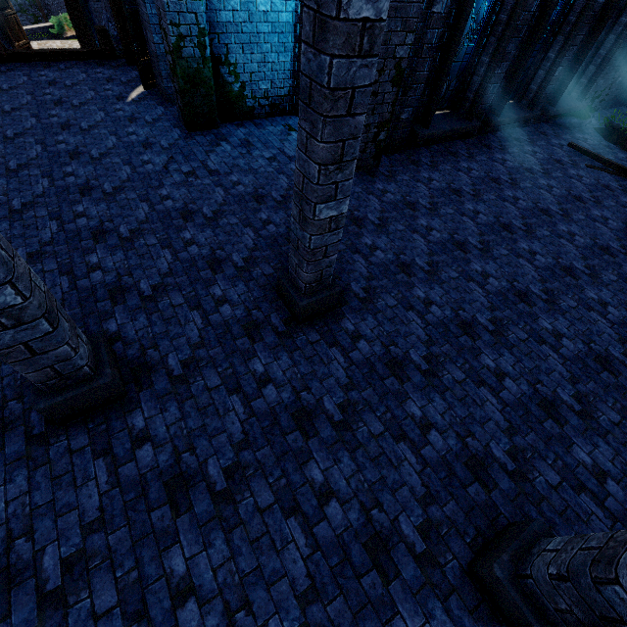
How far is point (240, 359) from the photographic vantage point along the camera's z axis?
424cm

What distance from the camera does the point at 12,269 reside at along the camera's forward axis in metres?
2.30

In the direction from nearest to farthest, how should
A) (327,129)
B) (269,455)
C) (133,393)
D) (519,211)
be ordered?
(327,129) < (269,455) < (133,393) < (519,211)

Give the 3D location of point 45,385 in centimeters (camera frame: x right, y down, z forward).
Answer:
(-265, 71, 311)

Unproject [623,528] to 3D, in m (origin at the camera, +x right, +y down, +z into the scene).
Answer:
(3.41, 2.36, 3.45)

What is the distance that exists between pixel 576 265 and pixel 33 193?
10680mm

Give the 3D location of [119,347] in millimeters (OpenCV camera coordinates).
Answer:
(-2583, 449, 4164)

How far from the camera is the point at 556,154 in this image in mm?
9680

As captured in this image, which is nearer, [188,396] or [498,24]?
[188,396]

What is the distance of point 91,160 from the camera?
6.84 meters

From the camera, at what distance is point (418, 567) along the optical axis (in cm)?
305

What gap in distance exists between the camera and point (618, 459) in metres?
3.92

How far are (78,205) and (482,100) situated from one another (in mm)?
10429

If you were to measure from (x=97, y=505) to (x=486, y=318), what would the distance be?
5676mm

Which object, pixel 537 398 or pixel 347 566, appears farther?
pixel 537 398

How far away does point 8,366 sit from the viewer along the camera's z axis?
3850mm

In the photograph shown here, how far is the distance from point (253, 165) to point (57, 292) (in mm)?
4875

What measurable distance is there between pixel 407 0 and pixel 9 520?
29.5ft

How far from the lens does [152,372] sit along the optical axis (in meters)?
3.99

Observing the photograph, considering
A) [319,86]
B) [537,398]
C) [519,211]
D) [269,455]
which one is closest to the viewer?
[319,86]

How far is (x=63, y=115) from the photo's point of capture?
314 inches

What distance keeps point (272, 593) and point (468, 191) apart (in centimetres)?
846

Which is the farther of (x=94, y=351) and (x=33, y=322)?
(x=94, y=351)
